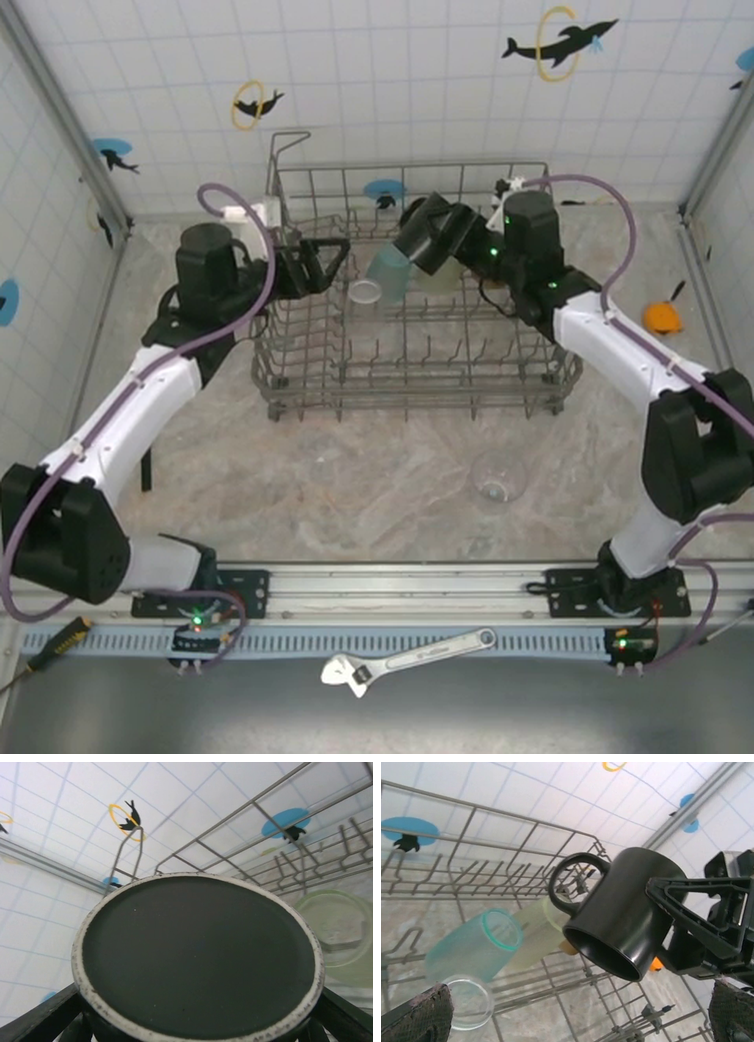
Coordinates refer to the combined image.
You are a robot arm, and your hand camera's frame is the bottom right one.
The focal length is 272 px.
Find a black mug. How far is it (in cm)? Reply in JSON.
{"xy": [623, 913], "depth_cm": 21.4}
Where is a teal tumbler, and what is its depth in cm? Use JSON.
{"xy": [474, 949], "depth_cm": 27.8}
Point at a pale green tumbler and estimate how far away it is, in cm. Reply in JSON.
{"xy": [533, 938], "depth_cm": 34.5}
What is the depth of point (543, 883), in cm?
63.8
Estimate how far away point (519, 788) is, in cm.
48.3
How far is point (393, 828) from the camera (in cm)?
43.5
